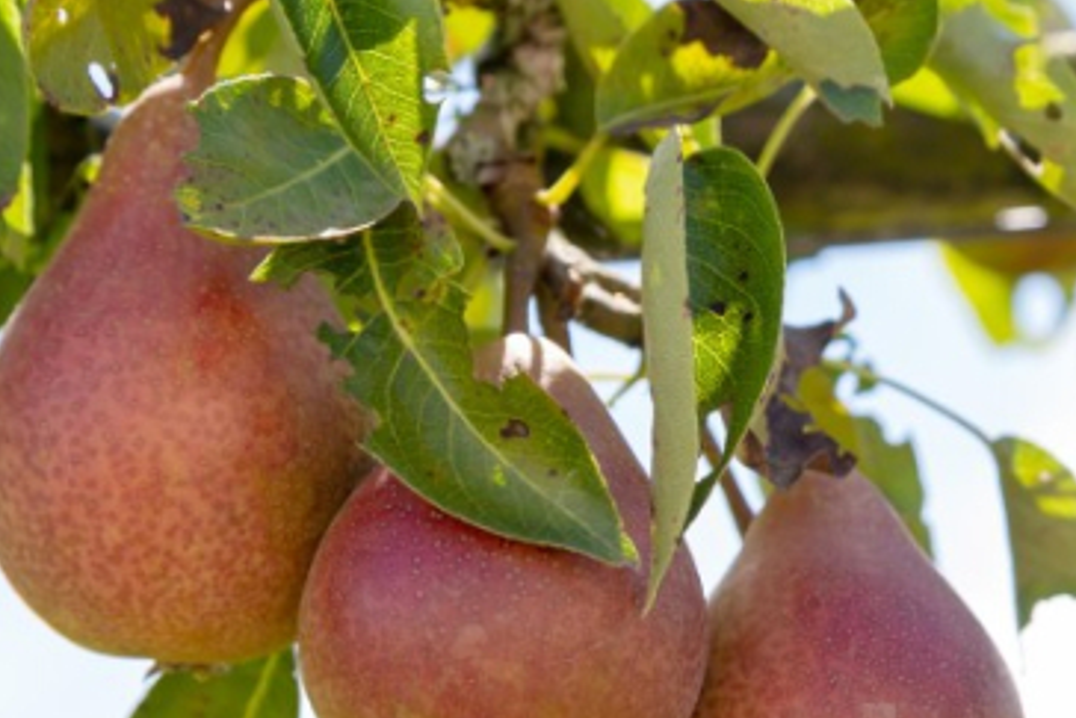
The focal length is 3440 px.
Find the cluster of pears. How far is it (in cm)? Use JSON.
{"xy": [506, 657], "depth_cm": 58.8}
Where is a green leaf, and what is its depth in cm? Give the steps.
Location: (666, 350)
Opposite edges: (654, 598), (666, 131)
Apparent span = sqrt((666 - 654)**2 + (598 - 131)**2) = 467 px
True span ~ 7.7 cm
Distance = focal length * true span / apparent span = 3440 * 7.7 / 467 = 56.7 cm
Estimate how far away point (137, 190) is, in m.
0.631
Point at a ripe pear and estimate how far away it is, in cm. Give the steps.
Location: (161, 426)
Opposite edges: (143, 96), (172, 663)
Apparent span = sqrt((172 - 143)**2 + (663 - 96)**2) = 568 px
True span ~ 10.2 cm
Distance = focal length * true span / apparent span = 3440 * 10.2 / 568 = 61.8 cm
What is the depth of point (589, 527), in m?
0.577
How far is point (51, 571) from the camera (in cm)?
62.4
